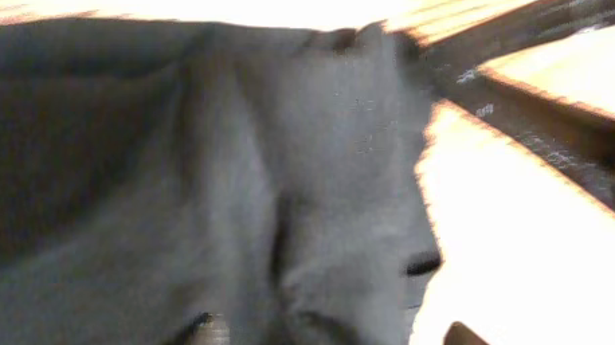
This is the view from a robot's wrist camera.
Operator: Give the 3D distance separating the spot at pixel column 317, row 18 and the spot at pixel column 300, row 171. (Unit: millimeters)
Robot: 61 millimeters
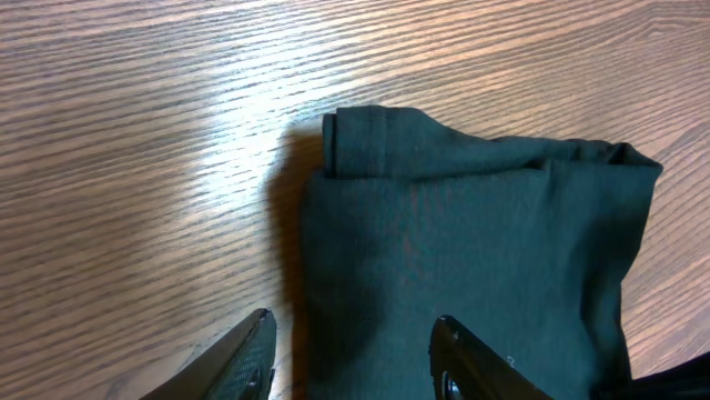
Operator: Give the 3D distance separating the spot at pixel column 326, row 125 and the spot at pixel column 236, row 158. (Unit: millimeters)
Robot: 44 millimeters
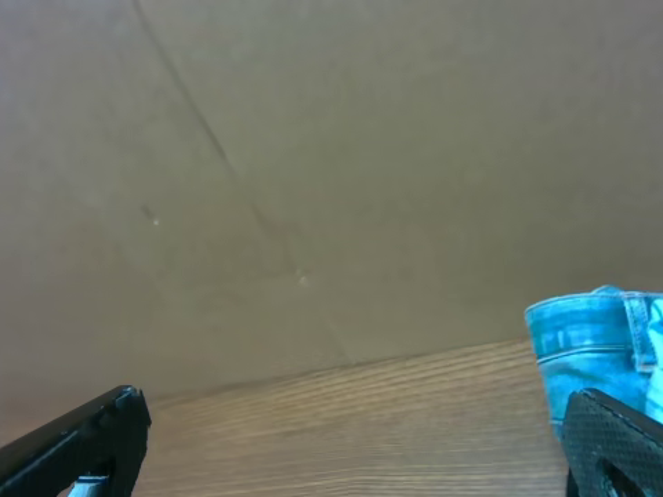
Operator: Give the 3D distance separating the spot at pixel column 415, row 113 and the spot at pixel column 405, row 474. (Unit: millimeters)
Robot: 289 millimeters
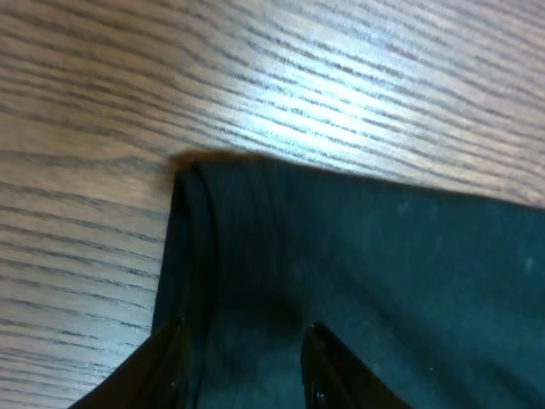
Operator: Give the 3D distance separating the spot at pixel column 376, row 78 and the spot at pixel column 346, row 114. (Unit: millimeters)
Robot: 15 millimeters
